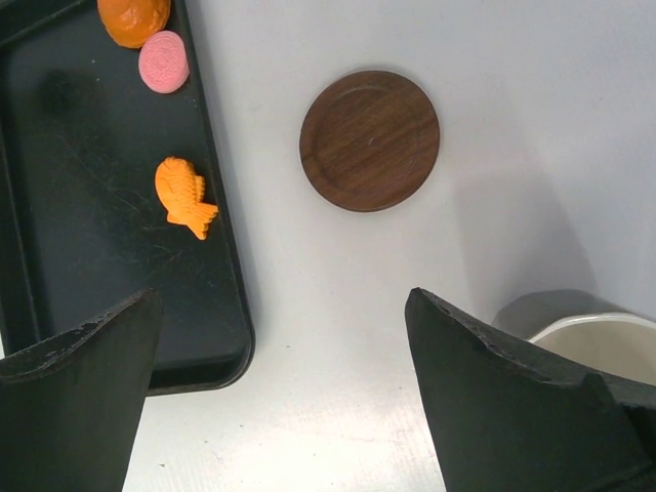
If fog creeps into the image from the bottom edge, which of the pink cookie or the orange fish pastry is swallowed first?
The orange fish pastry.

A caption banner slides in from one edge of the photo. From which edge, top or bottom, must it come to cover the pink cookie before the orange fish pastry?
Top.

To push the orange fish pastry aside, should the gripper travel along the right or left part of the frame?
Left.

